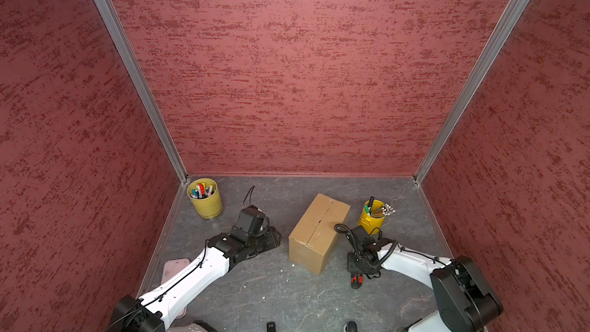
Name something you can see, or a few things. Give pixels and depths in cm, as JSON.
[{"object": "grey black clamp handle", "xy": [350, 328], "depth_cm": 75.0}]
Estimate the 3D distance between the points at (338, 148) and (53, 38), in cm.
96.3
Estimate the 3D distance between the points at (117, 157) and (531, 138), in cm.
124.1
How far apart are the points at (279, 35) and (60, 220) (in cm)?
79.2
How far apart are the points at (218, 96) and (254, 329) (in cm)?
83.8
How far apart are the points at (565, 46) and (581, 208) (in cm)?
39.8
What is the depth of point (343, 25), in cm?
75.5
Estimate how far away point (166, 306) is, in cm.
43.3
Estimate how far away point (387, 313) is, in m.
0.84
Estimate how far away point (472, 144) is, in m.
0.91
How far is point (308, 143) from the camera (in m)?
1.11
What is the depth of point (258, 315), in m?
0.82
